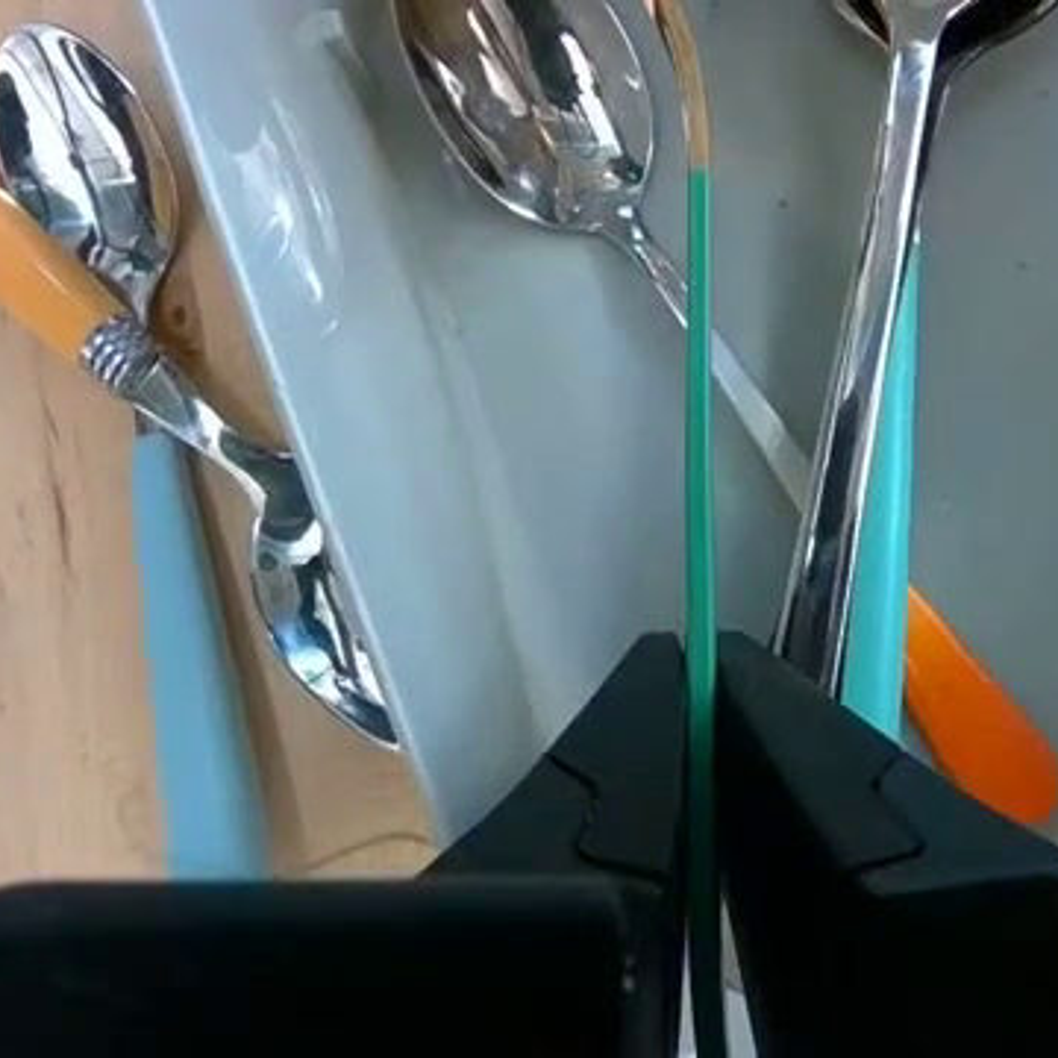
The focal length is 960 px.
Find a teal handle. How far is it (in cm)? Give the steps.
Position in the image: (204, 753)
Edges: (149, 661), (228, 652)
Size in the image = √((228 - 149)² + (661 - 652)²) = 80 px
Physical size ≈ 1.3 cm
Depth = focal length · physical size / size in the image = 960 · 1.3 / 80 = 15.6 cm
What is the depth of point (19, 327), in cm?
17.2
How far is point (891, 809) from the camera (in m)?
0.066
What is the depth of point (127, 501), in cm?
16.9
